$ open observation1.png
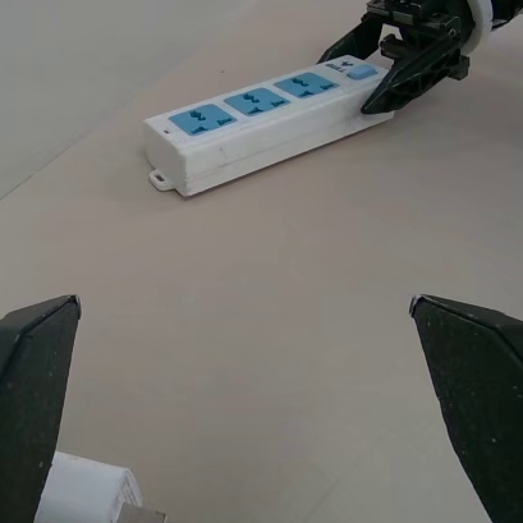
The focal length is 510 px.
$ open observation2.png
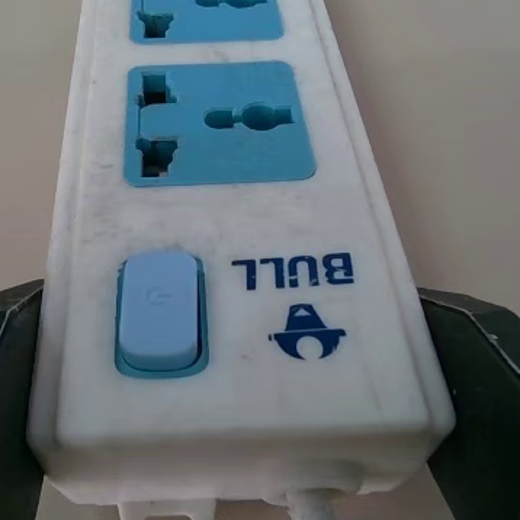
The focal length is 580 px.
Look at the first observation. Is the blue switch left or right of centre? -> right
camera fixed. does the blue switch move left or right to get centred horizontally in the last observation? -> right
